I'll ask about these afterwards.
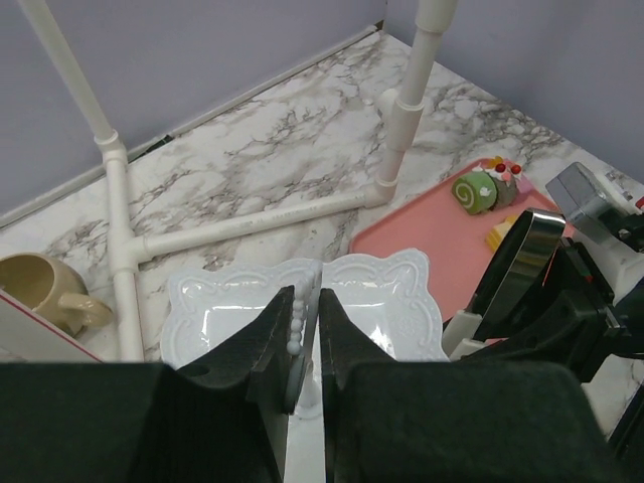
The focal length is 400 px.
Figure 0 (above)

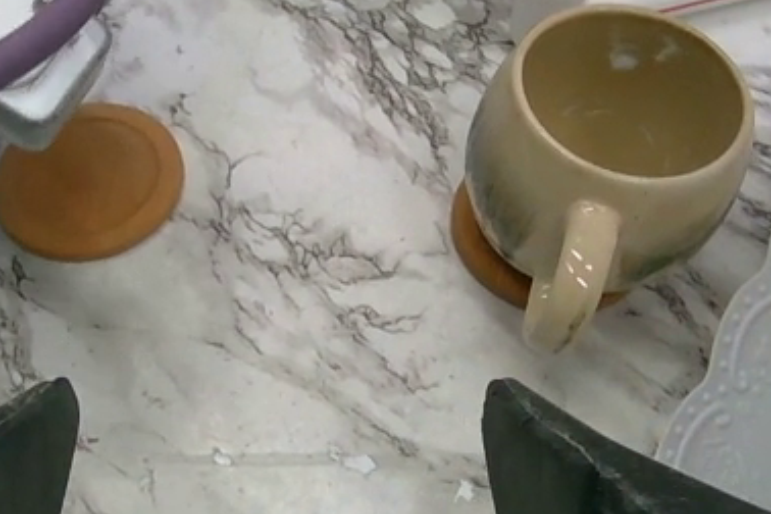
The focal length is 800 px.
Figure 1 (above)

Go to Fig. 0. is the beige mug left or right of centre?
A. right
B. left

B

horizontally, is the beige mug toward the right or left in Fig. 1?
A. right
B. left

A

